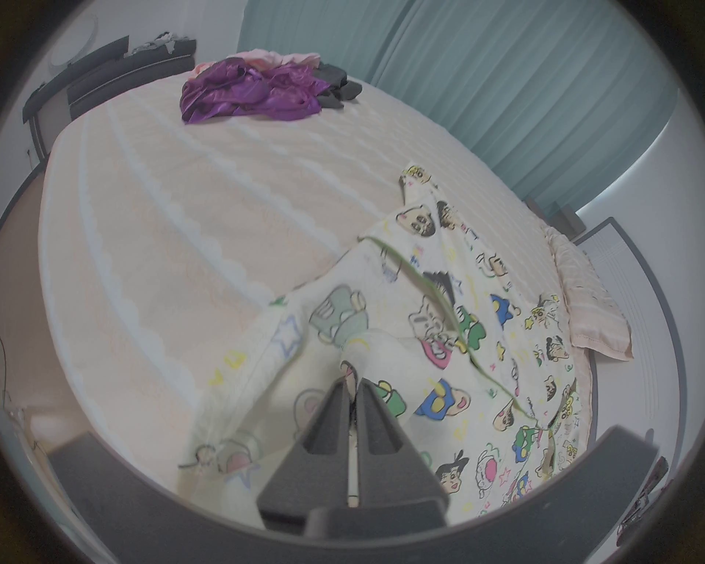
- How far apart are the point at (375, 267) and the point at (223, 274) in real space, point to point?
A: 0.119 m
B: 0.025 m
C: 0.042 m
D: 0.071 m
- A
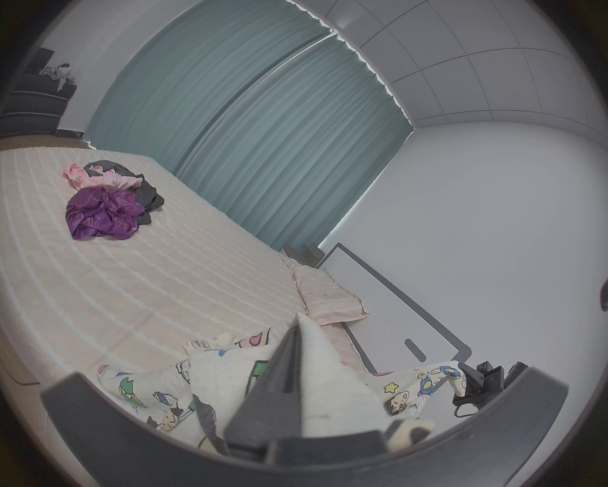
- How far apart are the point at (347, 293) and the point at (340, 224) in real space, point to point?
A: 0.504 m
B: 0.715 m
C: 1.014 m
- C
